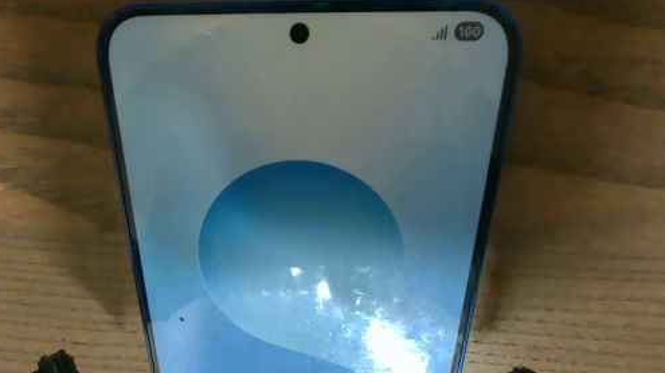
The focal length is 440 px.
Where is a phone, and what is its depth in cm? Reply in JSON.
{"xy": [308, 113], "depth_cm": 8.0}
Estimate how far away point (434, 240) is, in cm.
8.8
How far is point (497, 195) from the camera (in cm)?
9.2
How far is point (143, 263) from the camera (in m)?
0.097
